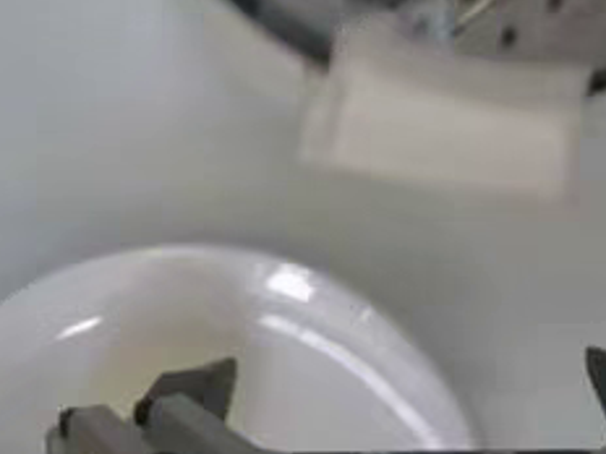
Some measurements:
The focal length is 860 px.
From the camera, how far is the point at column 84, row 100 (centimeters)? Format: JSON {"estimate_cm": 46.5}
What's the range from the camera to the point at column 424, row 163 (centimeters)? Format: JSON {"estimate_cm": 27.7}
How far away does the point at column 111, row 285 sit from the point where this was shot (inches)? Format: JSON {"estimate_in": 17.2}
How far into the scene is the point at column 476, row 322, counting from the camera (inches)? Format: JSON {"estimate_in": 18.5}
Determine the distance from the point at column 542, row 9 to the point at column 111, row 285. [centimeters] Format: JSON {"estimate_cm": 24.5}
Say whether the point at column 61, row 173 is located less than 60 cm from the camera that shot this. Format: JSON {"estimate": true}
